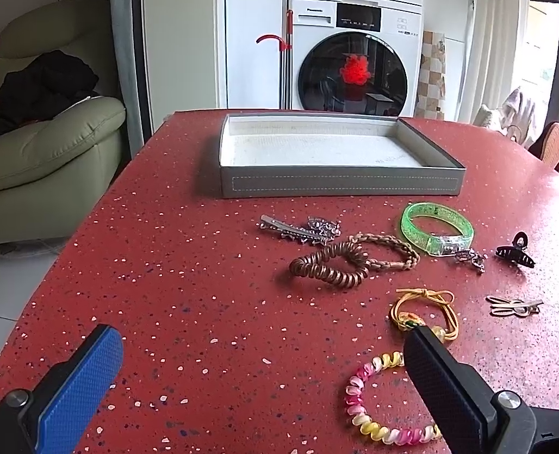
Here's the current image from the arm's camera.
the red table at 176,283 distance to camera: 10 in.
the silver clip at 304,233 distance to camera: 11 in.
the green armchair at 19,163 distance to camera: 31 in.
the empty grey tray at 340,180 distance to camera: 14 in.
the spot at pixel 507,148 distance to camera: 22 in.
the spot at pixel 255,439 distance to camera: 6 in.
